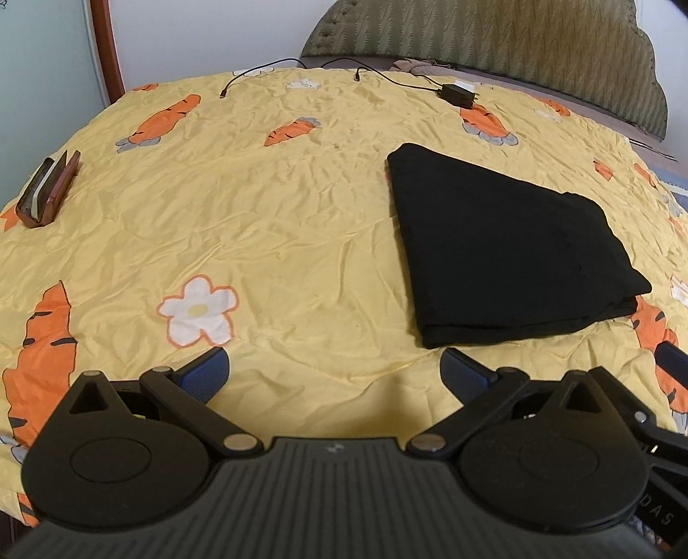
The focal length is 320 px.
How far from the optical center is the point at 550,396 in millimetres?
68

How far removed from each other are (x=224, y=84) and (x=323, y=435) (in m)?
0.731

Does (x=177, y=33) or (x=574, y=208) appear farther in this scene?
(x=177, y=33)

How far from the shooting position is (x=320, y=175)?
0.348 m

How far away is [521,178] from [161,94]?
0.754m

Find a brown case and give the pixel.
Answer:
[54,191]

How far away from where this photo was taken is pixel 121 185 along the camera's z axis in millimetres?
339

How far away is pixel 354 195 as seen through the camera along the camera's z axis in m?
0.326

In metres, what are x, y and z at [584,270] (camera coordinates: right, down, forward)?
(0.238, -0.003, 0.239)

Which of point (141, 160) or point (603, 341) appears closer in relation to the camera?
point (603, 341)

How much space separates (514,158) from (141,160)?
0.550m

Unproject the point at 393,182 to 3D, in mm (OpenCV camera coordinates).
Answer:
(61, -96, 326)

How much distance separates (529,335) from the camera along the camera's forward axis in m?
0.211

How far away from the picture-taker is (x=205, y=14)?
78.5 cm

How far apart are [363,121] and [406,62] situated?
28.90 inches

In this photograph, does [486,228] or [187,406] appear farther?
[486,228]

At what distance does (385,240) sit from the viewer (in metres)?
0.283

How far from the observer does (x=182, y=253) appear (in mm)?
265
